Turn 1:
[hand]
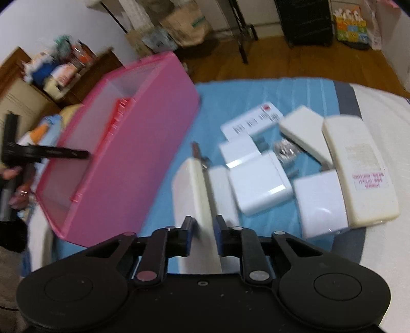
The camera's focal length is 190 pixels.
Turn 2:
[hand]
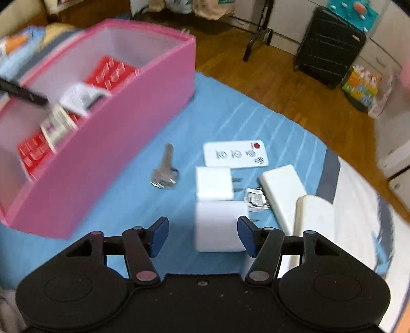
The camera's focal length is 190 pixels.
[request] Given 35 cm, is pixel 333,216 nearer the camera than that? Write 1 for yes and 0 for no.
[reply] 1
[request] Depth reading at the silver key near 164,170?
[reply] approximately 22.8 cm
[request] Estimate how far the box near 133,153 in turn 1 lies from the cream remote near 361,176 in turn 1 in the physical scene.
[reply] approximately 24.2 cm
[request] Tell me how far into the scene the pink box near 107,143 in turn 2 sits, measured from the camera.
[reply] approximately 17.9 cm
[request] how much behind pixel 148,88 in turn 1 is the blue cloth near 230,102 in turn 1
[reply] approximately 6.9 cm
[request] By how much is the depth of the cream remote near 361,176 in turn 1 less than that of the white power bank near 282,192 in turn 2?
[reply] 8.7 cm
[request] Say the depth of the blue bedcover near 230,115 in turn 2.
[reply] approximately 27.3 cm
